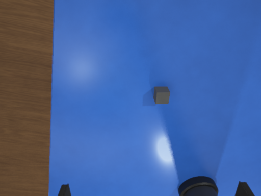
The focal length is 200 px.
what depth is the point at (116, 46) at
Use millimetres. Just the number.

289

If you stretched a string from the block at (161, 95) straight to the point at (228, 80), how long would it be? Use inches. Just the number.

4.7

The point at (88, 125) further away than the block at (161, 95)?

yes

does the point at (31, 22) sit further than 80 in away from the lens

no

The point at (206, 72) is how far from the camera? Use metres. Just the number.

0.320

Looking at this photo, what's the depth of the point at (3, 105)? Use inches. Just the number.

54.9

